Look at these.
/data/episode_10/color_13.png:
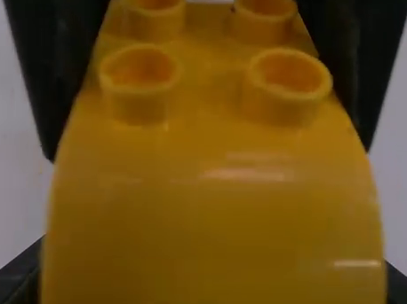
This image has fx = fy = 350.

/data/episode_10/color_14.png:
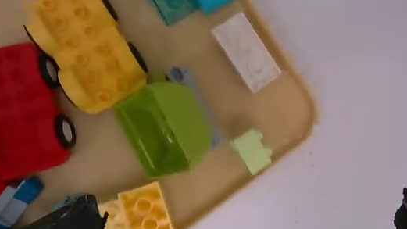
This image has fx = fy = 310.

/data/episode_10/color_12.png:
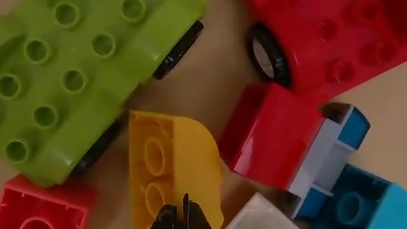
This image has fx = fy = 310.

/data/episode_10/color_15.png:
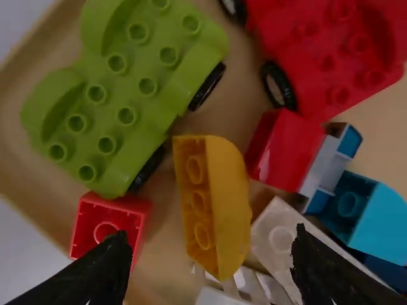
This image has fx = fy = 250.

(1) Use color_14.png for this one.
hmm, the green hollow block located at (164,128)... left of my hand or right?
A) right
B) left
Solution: B) left
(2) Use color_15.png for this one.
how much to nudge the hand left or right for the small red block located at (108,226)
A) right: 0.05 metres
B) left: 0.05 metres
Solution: B) left: 0.05 metres
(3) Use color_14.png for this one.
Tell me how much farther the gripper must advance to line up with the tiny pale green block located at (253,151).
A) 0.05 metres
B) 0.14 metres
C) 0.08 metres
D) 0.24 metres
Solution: B) 0.14 metres
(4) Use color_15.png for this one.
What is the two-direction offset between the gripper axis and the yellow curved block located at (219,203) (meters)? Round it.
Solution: Right: 0.00 metres, up: 0.01 metres
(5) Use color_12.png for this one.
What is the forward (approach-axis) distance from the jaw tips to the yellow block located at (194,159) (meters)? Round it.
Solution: 0.01 metres
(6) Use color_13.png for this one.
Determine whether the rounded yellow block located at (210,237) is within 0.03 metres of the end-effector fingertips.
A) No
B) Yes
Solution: A) No
